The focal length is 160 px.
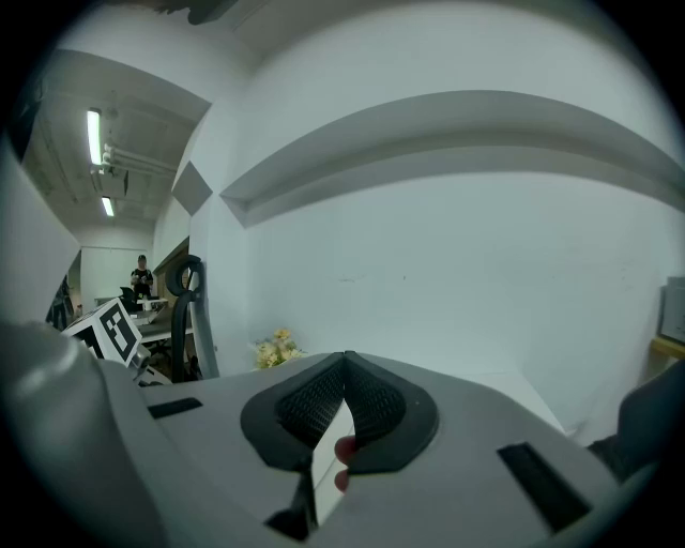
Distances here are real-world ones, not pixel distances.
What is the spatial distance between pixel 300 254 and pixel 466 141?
0.667 metres

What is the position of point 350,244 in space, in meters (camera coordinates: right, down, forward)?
(0.021, -0.090, 0.500)

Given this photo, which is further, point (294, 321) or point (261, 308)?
point (261, 308)

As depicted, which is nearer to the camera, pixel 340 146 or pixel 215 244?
pixel 340 146

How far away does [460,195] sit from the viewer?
358mm

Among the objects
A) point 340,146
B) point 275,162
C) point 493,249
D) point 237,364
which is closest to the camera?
point 493,249

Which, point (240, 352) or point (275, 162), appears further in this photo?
point (240, 352)

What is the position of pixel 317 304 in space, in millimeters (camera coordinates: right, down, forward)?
(-93, 108, 554)

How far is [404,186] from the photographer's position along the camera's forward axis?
16.70 inches

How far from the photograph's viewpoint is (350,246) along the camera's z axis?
19.67 inches

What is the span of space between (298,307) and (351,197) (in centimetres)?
43.6

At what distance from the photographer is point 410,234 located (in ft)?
1.382

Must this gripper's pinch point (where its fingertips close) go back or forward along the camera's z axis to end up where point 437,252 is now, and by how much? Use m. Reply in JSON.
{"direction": "forward", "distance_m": 0.285}

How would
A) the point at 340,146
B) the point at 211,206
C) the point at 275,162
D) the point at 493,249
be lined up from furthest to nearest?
1. the point at 211,206
2. the point at 275,162
3. the point at 340,146
4. the point at 493,249

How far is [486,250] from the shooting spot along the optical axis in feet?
1.098

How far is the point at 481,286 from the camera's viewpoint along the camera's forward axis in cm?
34.2

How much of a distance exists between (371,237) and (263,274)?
1.647 feet

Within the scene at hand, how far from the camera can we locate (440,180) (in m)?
0.378

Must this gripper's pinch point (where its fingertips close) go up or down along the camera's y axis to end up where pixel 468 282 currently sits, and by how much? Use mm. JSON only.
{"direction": "up", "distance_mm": 31}

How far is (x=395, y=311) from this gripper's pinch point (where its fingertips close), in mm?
372

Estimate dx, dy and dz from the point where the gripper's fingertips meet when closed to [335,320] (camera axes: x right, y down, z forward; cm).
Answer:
(-2.1, 10.3, 41.6)

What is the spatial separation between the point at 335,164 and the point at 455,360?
2.413 ft

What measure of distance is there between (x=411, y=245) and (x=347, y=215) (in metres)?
0.222

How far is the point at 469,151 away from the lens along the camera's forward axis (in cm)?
33.3

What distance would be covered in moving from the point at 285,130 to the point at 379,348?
0.772m

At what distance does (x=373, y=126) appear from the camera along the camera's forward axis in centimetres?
36.6

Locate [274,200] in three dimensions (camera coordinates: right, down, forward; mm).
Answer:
(-309, -325, 655)
